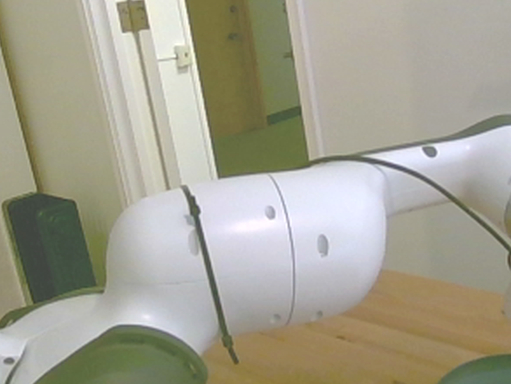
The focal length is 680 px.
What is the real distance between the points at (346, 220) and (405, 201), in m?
0.157
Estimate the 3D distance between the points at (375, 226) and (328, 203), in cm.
3.9
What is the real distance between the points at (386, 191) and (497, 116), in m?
0.151
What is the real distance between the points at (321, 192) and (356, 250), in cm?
4.5
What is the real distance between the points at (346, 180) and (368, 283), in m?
0.073
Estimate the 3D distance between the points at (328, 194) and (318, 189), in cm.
0.8
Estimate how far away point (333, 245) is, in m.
0.440
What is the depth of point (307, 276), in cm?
43.3
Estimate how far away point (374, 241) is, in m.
0.461
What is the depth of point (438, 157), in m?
0.603
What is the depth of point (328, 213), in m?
0.445
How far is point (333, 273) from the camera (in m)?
0.441
